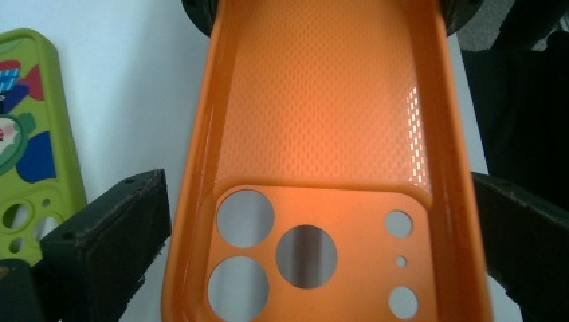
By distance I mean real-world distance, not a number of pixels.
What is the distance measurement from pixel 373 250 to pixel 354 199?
1.6cm

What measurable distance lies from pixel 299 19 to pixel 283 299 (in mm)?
100

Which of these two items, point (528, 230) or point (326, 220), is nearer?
point (528, 230)

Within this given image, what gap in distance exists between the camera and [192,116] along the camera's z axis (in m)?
0.18

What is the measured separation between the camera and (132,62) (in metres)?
0.19

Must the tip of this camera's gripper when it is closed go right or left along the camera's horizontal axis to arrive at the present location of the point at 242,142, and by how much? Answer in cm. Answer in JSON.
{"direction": "left", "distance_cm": 2.4}

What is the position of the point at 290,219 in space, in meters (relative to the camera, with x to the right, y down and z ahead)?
(0.002, 0.017, 0.088)

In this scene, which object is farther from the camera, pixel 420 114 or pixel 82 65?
pixel 82 65

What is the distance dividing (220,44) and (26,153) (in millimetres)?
136

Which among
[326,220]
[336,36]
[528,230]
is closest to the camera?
[528,230]

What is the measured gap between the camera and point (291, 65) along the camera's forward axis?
10.7cm

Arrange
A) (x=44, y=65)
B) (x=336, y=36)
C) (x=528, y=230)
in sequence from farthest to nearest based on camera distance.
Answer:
(x=44, y=65) > (x=336, y=36) > (x=528, y=230)

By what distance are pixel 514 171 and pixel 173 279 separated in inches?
11.54

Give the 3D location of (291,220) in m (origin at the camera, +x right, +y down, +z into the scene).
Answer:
(0.002, 0.018, 0.087)

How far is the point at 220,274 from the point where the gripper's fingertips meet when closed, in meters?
0.07

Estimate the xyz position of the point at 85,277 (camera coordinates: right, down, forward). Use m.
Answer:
(-0.037, 0.021, 0.053)

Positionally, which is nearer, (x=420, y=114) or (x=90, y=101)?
(x=420, y=114)

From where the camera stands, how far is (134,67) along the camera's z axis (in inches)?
7.48

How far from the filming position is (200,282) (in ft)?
0.27

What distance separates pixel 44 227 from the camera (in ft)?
0.47

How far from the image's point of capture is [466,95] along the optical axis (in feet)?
0.61

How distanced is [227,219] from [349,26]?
110 mm

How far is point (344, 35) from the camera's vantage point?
0.365ft

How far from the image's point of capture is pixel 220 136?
0.10 metres

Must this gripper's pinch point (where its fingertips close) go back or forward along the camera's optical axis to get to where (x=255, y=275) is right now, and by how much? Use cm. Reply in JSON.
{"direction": "forward", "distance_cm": 3.4}

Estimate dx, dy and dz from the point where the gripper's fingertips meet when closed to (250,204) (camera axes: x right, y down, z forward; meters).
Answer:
(-0.028, 0.016, 0.046)

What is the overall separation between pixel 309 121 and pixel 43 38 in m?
0.19
